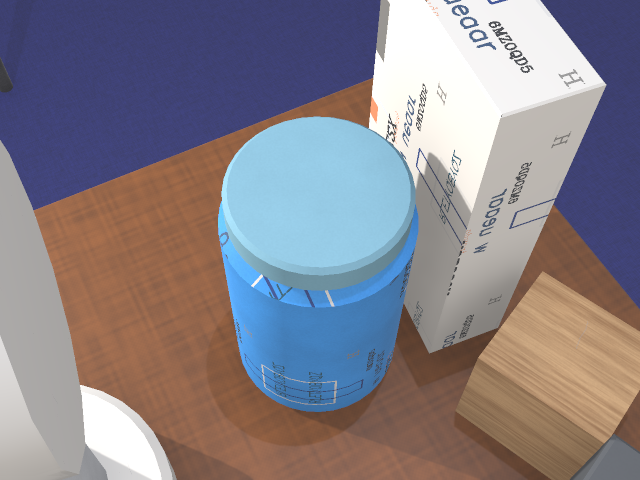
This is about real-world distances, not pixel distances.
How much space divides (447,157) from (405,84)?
38 millimetres

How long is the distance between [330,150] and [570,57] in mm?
91

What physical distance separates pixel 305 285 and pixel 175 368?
14.0 centimetres

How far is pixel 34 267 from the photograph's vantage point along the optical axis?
21.1cm

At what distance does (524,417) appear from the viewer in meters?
0.345

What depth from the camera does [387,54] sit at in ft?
1.074

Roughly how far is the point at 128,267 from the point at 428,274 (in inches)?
6.41

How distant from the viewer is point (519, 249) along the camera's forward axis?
341 millimetres

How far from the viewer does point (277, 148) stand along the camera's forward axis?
303 mm

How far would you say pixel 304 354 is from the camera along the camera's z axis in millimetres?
326

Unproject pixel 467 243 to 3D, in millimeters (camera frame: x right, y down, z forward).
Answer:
(58, 1, 317)

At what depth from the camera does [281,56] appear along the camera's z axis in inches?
66.45

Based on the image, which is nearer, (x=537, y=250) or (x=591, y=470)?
(x=591, y=470)

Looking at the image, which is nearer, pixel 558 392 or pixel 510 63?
pixel 510 63

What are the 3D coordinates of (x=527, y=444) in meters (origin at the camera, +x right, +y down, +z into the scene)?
(0.093, 0.091, 0.362)

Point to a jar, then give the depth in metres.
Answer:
(317,258), 0.278 metres

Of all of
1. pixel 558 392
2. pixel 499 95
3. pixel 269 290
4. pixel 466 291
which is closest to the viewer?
pixel 499 95

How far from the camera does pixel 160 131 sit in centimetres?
157.8
